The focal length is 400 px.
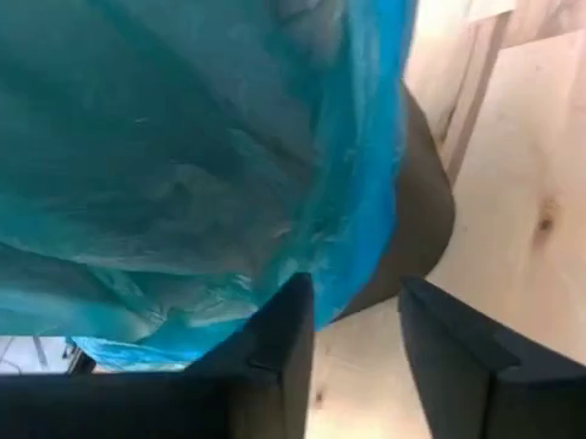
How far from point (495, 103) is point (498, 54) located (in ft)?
0.12

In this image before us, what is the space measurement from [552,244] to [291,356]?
0.472 ft

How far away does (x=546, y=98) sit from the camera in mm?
190

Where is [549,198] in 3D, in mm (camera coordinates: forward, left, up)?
(167, -115, 10)

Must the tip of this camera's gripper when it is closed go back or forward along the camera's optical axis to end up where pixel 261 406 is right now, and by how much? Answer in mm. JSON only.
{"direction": "back", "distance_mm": 60}

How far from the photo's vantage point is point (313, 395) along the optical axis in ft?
0.70

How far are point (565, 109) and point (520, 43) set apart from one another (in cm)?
6.1

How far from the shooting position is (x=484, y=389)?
0.06 m

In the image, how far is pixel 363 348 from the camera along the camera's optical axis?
204 mm

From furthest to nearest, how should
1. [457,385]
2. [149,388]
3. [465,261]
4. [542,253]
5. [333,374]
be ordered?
[333,374] > [465,261] > [542,253] > [457,385] > [149,388]

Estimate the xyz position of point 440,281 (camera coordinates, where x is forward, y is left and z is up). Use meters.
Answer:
(0.189, -0.073, -0.030)

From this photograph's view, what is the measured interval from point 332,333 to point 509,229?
11.0 cm

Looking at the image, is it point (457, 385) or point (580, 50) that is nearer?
point (457, 385)

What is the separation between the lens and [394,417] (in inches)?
6.90

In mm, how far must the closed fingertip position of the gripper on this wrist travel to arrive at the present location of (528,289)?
94

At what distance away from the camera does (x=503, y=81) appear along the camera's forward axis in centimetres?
21.4

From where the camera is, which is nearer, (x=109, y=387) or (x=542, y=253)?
(x=109, y=387)

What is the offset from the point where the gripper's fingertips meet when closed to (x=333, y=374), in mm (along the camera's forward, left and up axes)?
(102, -3, -64)

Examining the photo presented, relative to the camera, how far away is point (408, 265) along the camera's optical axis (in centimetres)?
18.8

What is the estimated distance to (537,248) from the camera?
162 mm

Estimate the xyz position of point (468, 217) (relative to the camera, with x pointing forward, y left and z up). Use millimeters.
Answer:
(193, -89, 1)

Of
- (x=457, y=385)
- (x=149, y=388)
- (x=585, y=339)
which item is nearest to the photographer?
(x=149, y=388)

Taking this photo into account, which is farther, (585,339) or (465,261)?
(465,261)

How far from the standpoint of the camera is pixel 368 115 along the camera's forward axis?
3.91 inches

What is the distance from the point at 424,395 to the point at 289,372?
3.6 centimetres

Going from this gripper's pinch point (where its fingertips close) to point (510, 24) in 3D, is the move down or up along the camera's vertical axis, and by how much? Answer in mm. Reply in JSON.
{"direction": "up", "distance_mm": 139}

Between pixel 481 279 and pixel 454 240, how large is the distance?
0.03 meters
